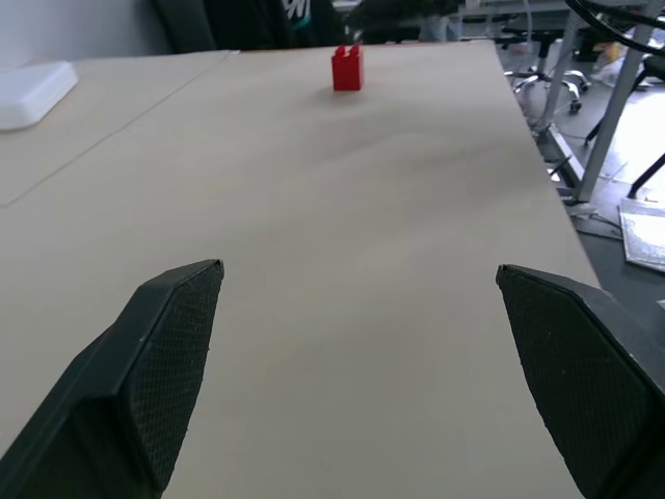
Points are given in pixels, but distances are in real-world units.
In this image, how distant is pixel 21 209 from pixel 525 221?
38.8 cm

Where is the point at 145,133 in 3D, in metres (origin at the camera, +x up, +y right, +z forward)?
(0.130, -0.205, 0.449)

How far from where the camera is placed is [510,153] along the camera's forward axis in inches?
12.60

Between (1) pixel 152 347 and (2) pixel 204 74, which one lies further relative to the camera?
(2) pixel 204 74

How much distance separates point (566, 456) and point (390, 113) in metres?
0.384

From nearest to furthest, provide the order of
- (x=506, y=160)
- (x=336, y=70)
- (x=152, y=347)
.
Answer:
1. (x=152, y=347)
2. (x=506, y=160)
3. (x=336, y=70)

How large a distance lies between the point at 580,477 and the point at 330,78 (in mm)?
538

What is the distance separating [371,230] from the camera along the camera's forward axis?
25.5 centimetres

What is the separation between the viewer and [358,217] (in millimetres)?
268

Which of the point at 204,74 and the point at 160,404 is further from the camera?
the point at 204,74

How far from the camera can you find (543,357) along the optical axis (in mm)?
80

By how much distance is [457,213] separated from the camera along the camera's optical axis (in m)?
0.262

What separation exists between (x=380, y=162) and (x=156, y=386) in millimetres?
288

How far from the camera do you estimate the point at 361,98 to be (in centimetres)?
45.8

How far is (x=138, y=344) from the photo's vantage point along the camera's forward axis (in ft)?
0.203

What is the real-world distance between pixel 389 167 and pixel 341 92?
20.6 cm

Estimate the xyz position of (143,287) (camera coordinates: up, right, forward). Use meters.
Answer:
(-0.007, -0.035, 0.076)

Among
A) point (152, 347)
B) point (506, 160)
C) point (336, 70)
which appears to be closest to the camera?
point (152, 347)

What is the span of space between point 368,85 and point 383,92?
3.5 centimetres

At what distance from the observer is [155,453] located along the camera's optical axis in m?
0.063

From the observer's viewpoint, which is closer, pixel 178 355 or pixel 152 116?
pixel 178 355

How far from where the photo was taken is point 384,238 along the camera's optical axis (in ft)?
0.808

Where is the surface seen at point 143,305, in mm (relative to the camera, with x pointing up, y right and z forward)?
(-9, -32, 70)
